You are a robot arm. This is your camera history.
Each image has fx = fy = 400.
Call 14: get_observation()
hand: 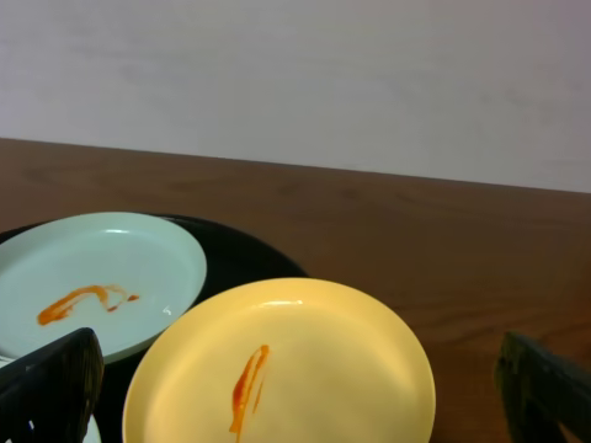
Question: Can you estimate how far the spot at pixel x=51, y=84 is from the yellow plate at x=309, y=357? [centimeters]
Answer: 53

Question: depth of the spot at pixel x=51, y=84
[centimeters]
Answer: 55

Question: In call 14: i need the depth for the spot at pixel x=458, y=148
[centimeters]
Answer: 61

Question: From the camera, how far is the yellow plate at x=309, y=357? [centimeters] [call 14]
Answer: 28

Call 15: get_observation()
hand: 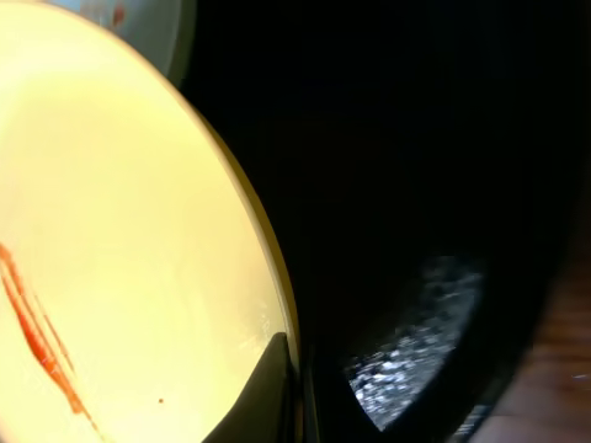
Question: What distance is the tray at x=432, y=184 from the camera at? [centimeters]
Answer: 13

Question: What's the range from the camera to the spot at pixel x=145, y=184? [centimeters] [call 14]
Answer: 51

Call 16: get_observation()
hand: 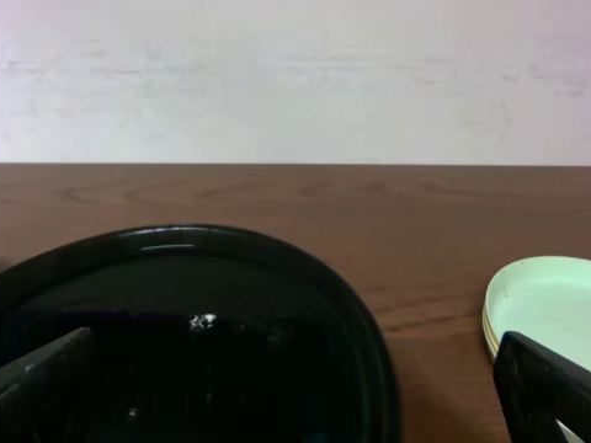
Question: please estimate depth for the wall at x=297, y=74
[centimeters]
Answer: 55

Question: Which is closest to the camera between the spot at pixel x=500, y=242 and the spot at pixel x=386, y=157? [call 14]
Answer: spot at pixel x=500, y=242

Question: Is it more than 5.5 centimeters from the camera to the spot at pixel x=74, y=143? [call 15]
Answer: yes

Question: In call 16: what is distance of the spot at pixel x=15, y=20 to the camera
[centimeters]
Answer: 52

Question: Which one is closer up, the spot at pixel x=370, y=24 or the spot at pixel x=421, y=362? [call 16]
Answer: spot at pixel x=421, y=362

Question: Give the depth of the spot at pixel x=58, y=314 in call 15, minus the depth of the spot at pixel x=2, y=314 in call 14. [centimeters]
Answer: -15

